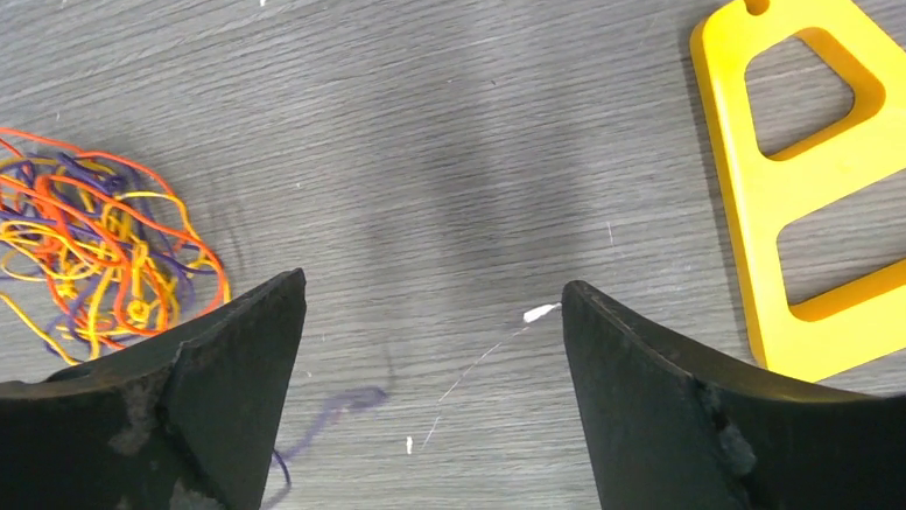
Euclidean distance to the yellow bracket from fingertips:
13.0 cm.
